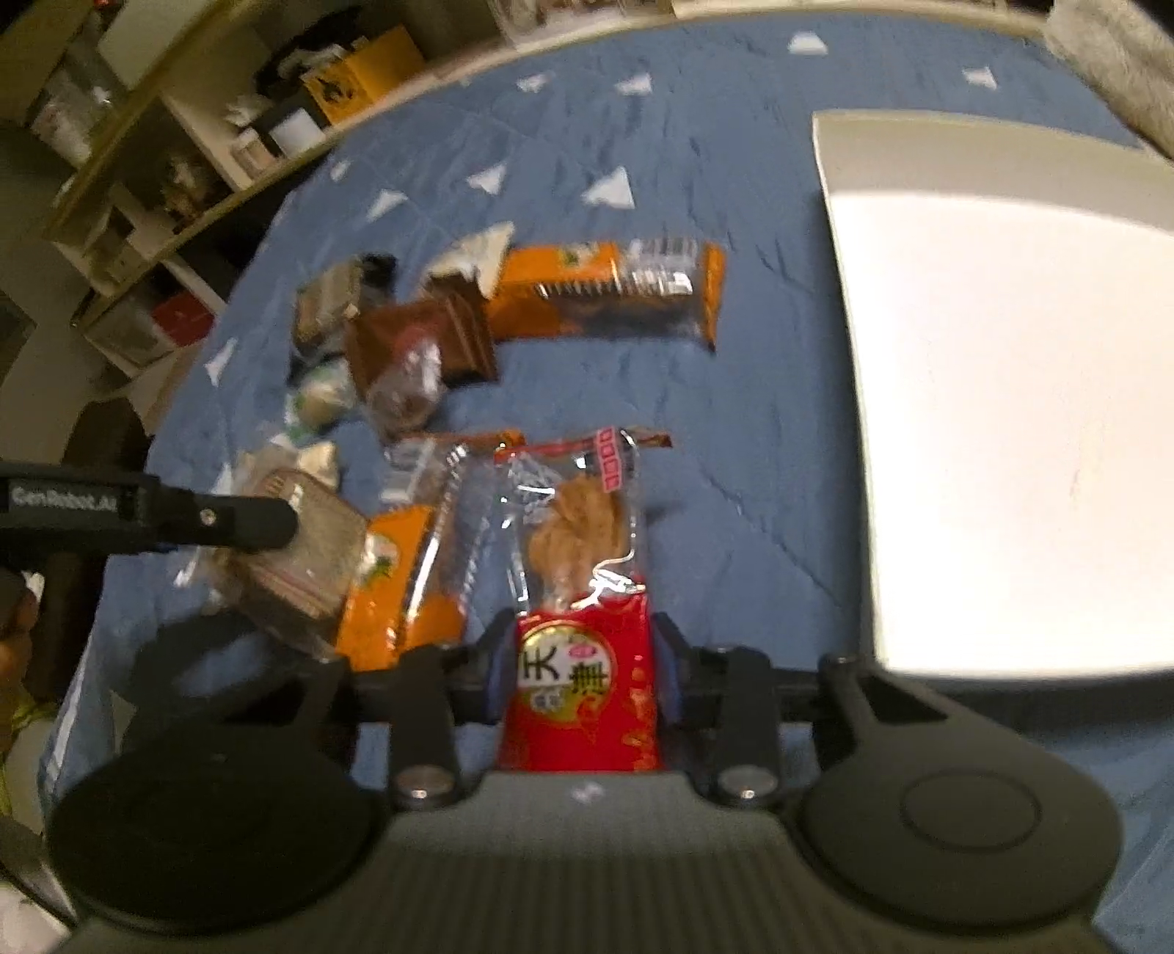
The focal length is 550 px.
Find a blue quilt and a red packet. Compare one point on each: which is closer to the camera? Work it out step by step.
Blue quilt: pixel (674, 130), depth: about 31.0 cm
Red packet: pixel (585, 700), depth: about 12.5 cm
Compare the depths: 12.5 < 31.0
Closer: red packet
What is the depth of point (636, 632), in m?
0.13
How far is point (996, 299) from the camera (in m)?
0.19
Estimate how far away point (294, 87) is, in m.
0.58
